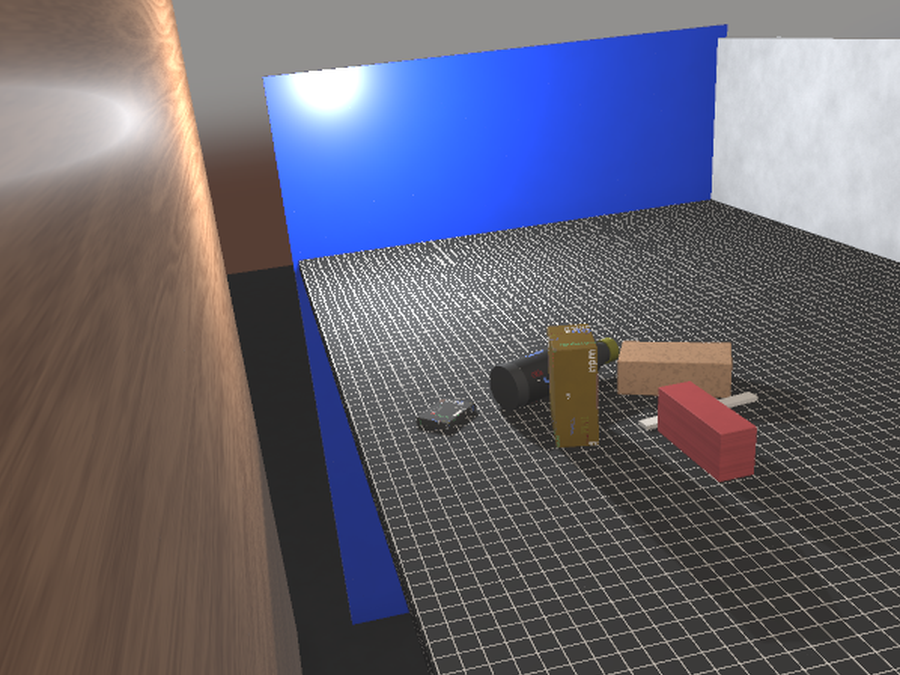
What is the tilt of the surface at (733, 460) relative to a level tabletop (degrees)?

90 deg

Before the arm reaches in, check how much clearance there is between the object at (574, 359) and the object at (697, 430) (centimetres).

6.4 centimetres

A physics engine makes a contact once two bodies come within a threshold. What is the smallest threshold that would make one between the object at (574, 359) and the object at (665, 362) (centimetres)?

6.5 centimetres

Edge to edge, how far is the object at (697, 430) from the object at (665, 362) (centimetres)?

7.1 centimetres

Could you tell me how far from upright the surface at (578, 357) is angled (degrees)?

1 deg

